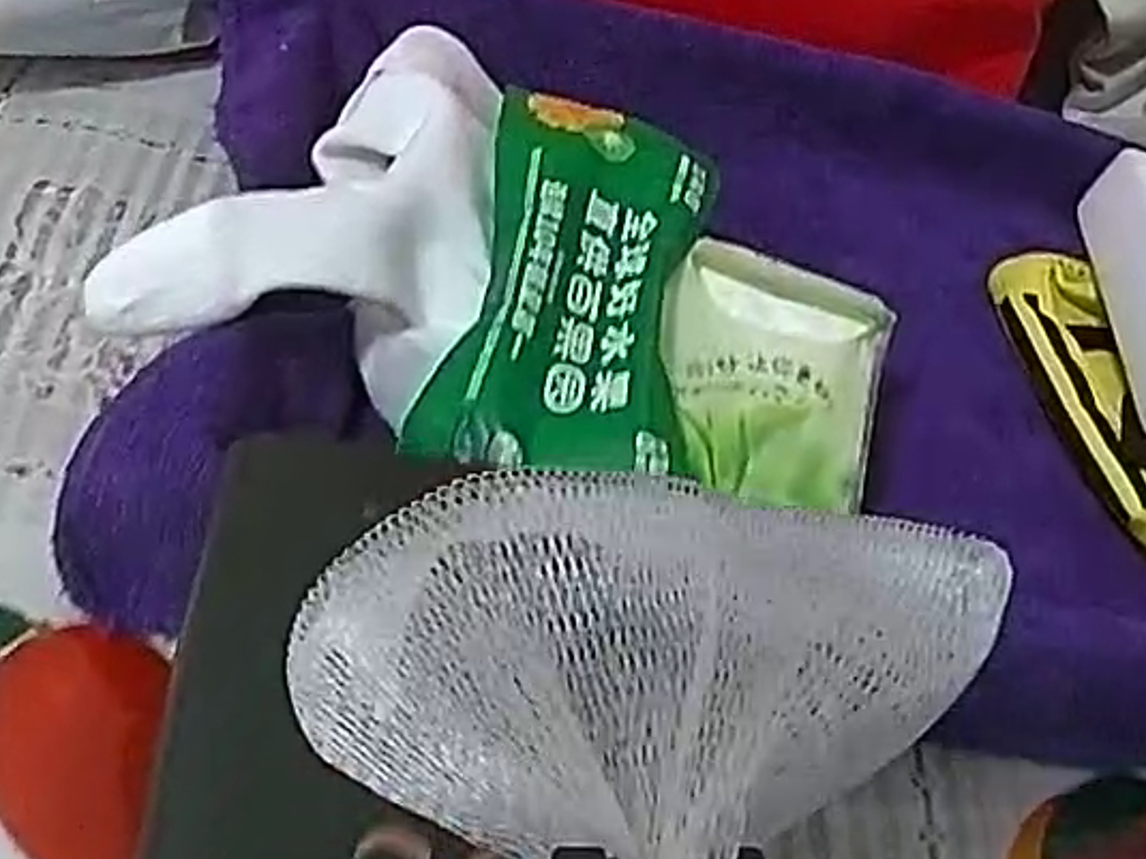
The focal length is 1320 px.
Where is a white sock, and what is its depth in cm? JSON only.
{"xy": [328, 221], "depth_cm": 24.3}
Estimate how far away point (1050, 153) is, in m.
0.397
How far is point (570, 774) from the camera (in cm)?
12.4
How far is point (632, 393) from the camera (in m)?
0.256
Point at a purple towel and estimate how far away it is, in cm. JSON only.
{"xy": [1134, 645], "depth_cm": 26.4}
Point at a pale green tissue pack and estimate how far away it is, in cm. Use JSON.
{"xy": [778, 393], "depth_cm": 26.6}
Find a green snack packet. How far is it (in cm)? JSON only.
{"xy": [564, 307], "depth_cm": 26.2}
